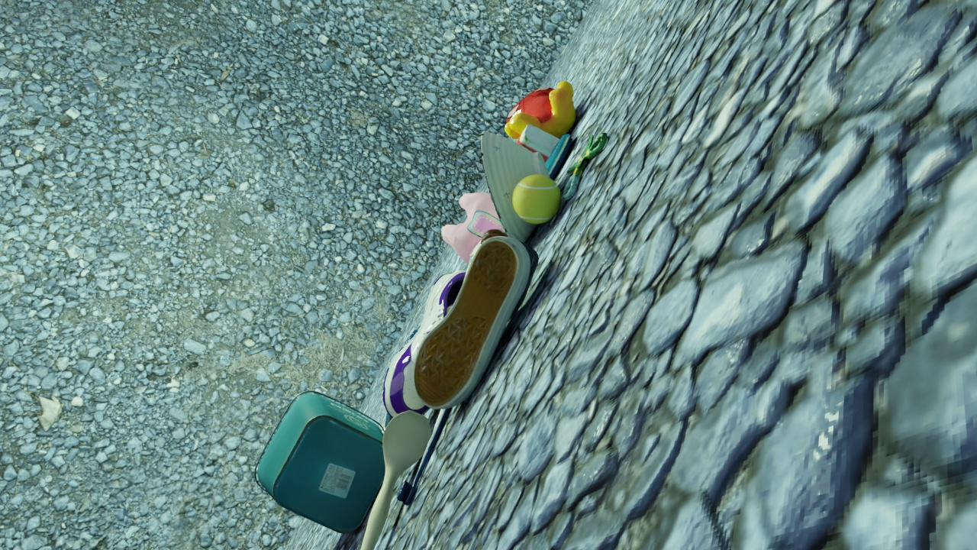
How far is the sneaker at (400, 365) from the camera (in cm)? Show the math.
Edge pixels: (441, 276), (405, 412)
Actual size across the view ≈ 19.9 cm
Size in pixels = √((441 − 405)² + (412 − 276)²) = 141 px
Focal length ≈ 700 px
Distance from the camera = focal length × actual size ÷ size in pixels = 700 × 19.9 ÷ 141 = 98.8 cm
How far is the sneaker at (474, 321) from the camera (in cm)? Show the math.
Edge pixels: (521, 242), (425, 404)
Actual size across the view ≈ 22.1 cm
Size in pixels = √((521 − 425)² + (404 − 242)²) = 188 px
Distance from the camera = focal length × actual size ÷ size in pixels = 700 × 22.1 ÷ 188 = 82.3 cm
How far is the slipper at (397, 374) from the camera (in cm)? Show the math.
Edge pixels: (410, 338), (410, 410)
Actual size across the view ≈ 12.9 cm
Size in pixels = 410 − 338 = 72 px
Distance from the camera = focal length × actual size ÷ size in pixels = 700 × 12.9 ÷ 72 = 125.4 cm
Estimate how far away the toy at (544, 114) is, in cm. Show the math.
Edge pixels: (507, 118), (575, 118)
Actual size across the view ≈ 12.9 cm
Size in pixels = 575 − 507 = 68 px
Distance from the camera = focal length × actual size ÷ size in pixels = 700 × 12.9 ÷ 68 = 132.8 cm
